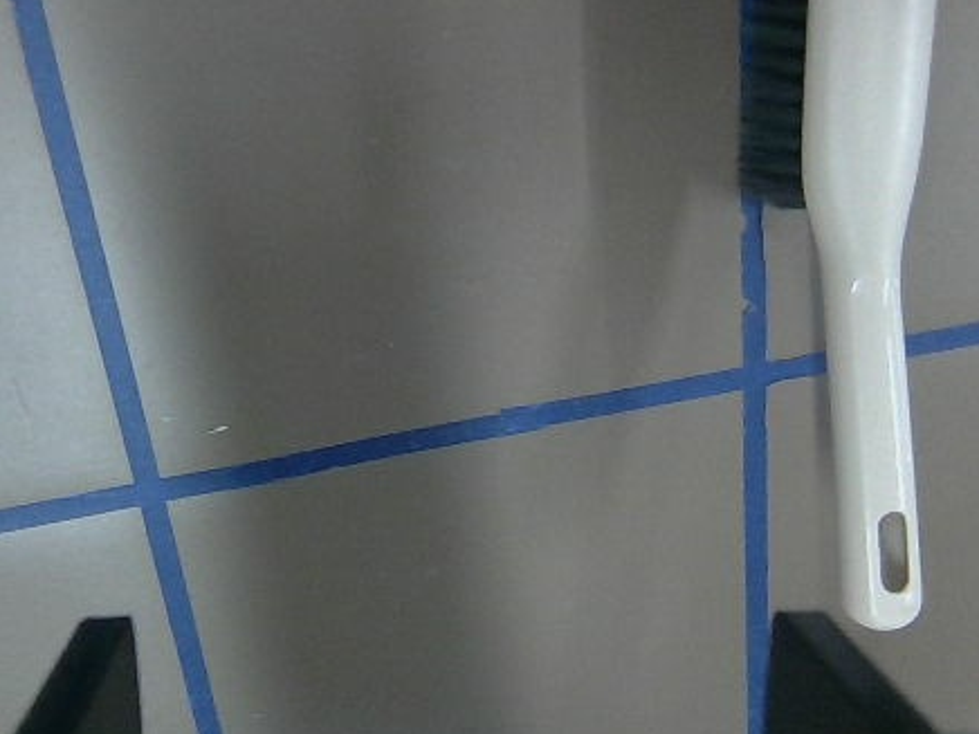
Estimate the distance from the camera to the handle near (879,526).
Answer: ~0.350 m
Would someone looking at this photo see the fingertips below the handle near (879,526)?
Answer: yes
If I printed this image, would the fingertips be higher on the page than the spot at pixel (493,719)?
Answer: yes
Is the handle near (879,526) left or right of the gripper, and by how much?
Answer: right: 0.152 m
